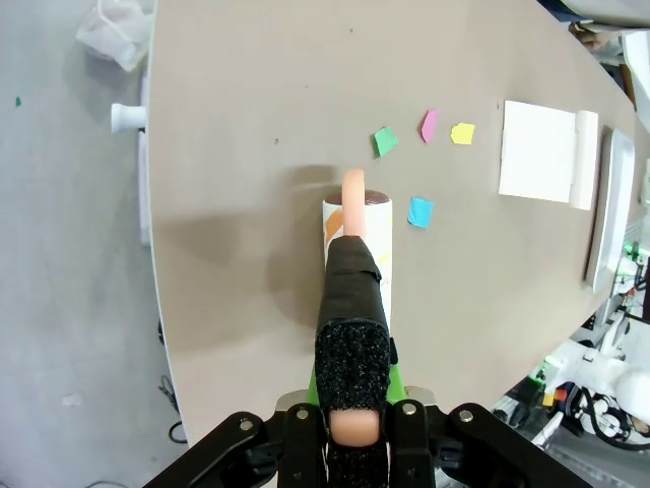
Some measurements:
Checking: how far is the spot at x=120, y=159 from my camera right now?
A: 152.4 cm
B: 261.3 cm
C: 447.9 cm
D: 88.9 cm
D: 88.9 cm
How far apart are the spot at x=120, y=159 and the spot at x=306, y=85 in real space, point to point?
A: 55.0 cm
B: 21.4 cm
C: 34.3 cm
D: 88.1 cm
D: 88.1 cm
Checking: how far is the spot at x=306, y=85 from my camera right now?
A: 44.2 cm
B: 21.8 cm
B: 21.8 cm
